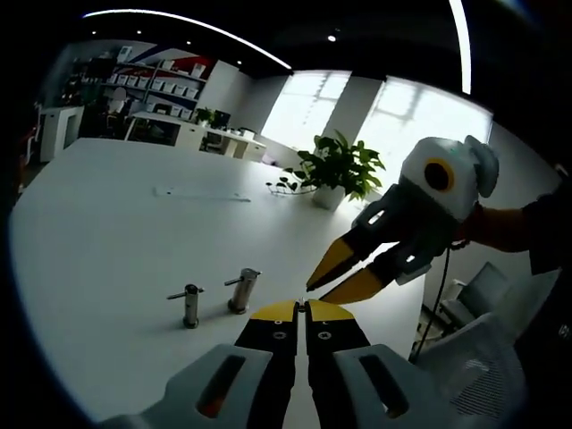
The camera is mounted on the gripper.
please estimate depth for the spot at [283, 307]
Measure in meters. Return JSON. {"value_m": 0.100}
Depth of the spot at [315, 84] from the viewer? Measure in meters. Return JSON. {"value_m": 3.207}
What's the camera's distance to the spot at [226, 115]? Measure in meters. Return JSON. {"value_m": 3.138}
Report the depth value at the spot at [357, 128]. Measure in meters. Return JSON. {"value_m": 2.506}
Which of these is closer to the viewer: the spot at [407, 268] or the spot at [162, 230]? Return JSON. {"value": "spot at [407, 268]"}
